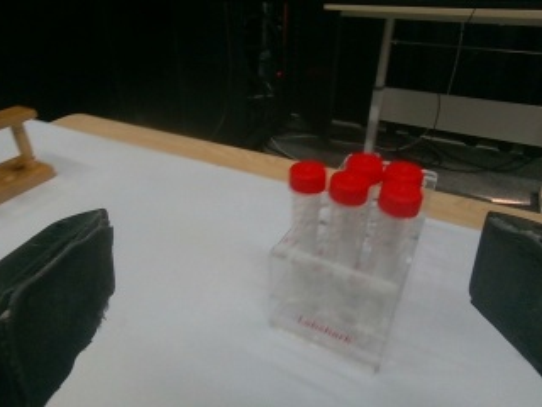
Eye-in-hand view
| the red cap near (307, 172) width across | 1.9 cm |
